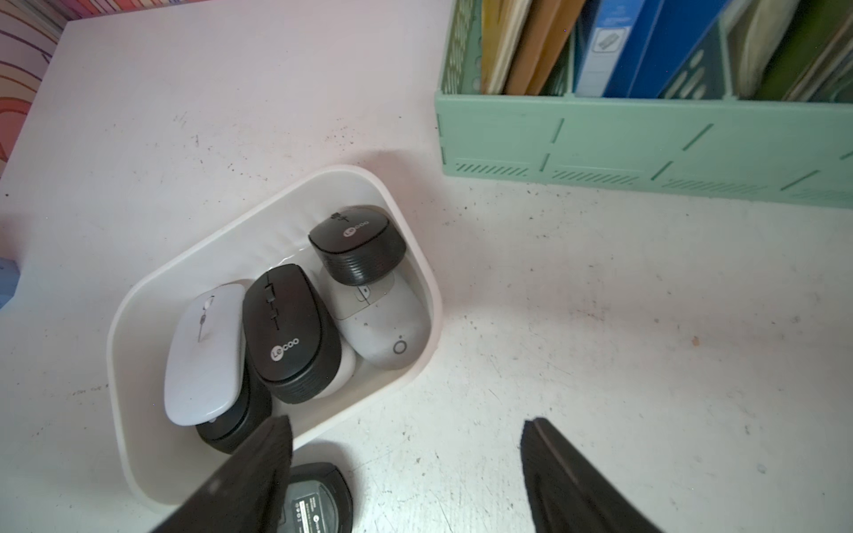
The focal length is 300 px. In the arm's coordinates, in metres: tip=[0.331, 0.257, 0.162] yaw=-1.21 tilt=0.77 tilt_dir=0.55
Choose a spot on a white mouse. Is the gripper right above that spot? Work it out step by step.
White mouse: at (202, 383)
Where the gripper would land: (447, 391)
Gap right in the picture: about -0.180 m
Gap up in the picture: about 0.005 m
Picture right, in the arm's axes = (cos(yaw), sin(yaw)) = (cos(-1.21), sin(-1.21)) = (0.353, -0.936)
Picture up, in the arm's axes = (-sin(yaw), cos(yaw)) = (0.936, 0.353)
Move = gap right * picture right + gap up * picture up = -0.180 * (0.353, -0.936) + 0.005 * (0.936, 0.353) = (-0.059, 0.170) m
Goal = tip + move = (0.331, 0.257) + (-0.059, 0.170) = (0.272, 0.427) m
Distance to move = sqrt((-0.059)^2 + 0.170^2) = 0.180 m
Lined up (within 0.02 m)? 0.180 >= 0.02, so no
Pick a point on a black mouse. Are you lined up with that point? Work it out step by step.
Black mouse: at (288, 324)
Where the gripper would land: (447, 391)
Gap right in the picture: about -0.107 m
Gap up in the picture: about 0.043 m
Picture right, in the arm's axes = (cos(yaw), sin(yaw)) = (cos(-1.21), sin(-1.21)) = (0.353, -0.936)
Picture up, in the arm's axes = (-sin(yaw), cos(yaw)) = (0.936, 0.353)
Move = gap right * picture right + gap up * picture up = -0.107 * (0.353, -0.936) + 0.043 * (0.936, 0.353) = (0.002, 0.115) m
Goal = tip + move = (0.331, 0.257) + (0.002, 0.115) = (0.333, 0.372) m
Distance to move = sqrt(0.002^2 + 0.115^2) = 0.115 m
Lined up (within 0.02 m)? 0.115 >= 0.02, so no
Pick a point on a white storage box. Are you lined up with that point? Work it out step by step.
White storage box: at (167, 459)
Where the gripper would land: (447, 391)
Gap right in the picture: about -0.208 m
Gap up in the picture: about -0.047 m
Picture right, in the arm's axes = (cos(yaw), sin(yaw)) = (cos(-1.21), sin(-1.21)) = (0.353, -0.936)
Picture up, in the arm's axes = (-sin(yaw), cos(yaw)) = (0.936, 0.353)
Move = gap right * picture right + gap up * picture up = -0.208 * (0.353, -0.936) + (-0.047) * (0.936, 0.353) = (-0.117, 0.178) m
Goal = tip + move = (0.331, 0.257) + (-0.117, 0.178) = (0.214, 0.435) m
Distance to move = sqrt((-0.117)^2 + 0.178^2) = 0.213 m
Lined up (within 0.02 m)? 0.213 >= 0.02, so no
